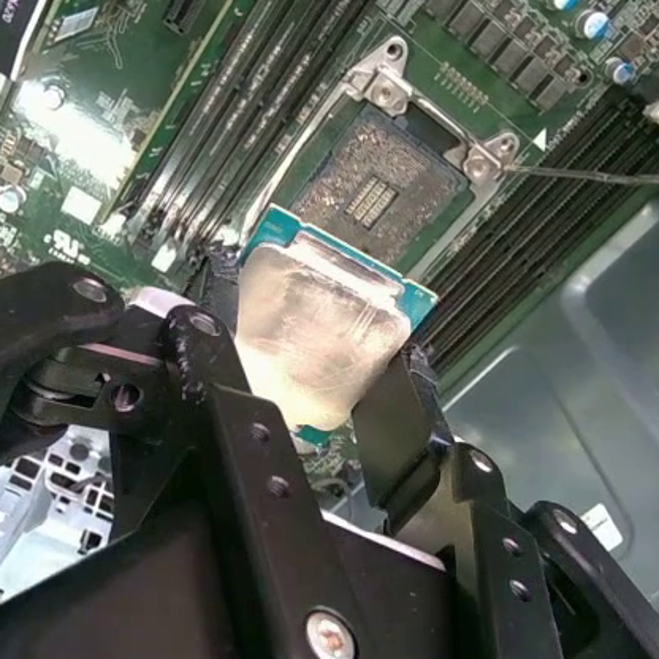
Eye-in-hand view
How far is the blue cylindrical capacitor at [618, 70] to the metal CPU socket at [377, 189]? The distance is about 9.0 centimeters.
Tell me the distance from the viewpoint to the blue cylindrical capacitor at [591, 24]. About 20.5 centimeters.
